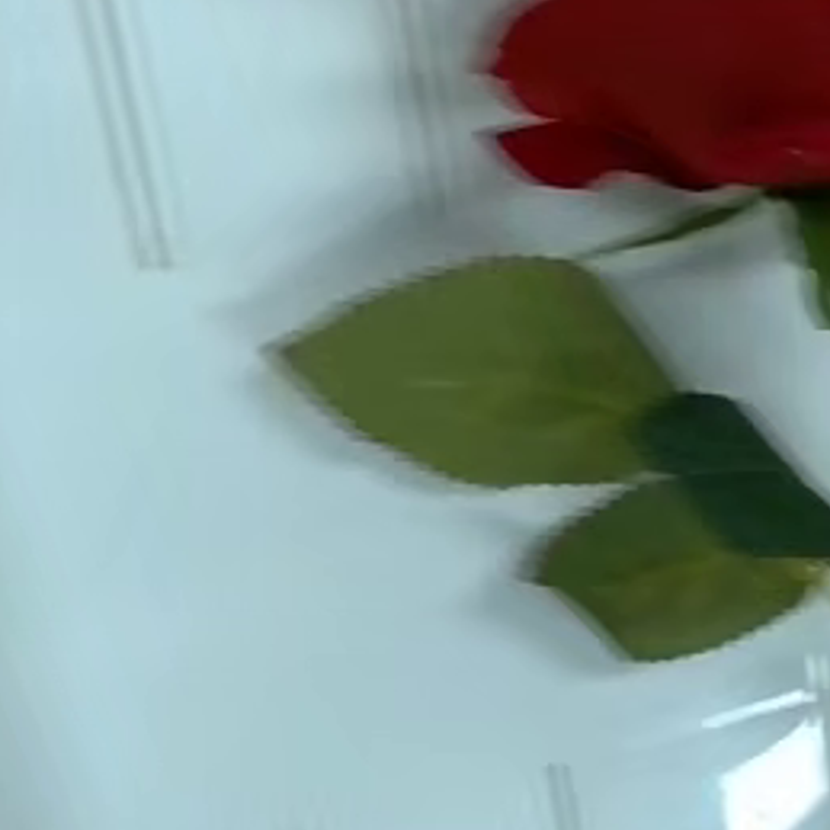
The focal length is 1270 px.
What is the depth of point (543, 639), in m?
0.231
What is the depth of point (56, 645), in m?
0.211
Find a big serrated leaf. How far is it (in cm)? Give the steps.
Pixel: (652, 568)
Edge pixels: (572, 525), (752, 631)
Apparent size = sqrt((752 - 572)^2 + (631 - 525)^2) = 209 px
Actual size: about 3.8 cm
Depth = focal length * actual size / apparent size = 1270 * 3.8 / 209 = 23.1 cm
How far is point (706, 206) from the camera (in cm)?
22.8
